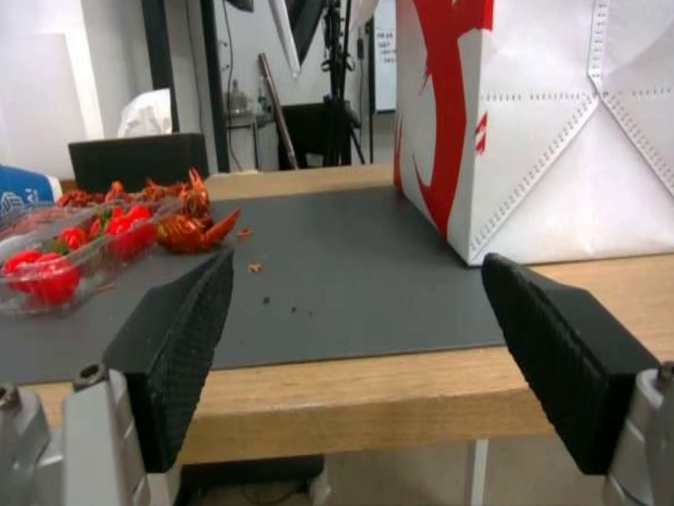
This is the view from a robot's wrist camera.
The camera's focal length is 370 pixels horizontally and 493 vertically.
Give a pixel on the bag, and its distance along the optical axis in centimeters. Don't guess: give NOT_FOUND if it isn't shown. x=562, y=117, 26.9 cm
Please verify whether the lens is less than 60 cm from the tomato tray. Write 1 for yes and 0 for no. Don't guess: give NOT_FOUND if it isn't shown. 1
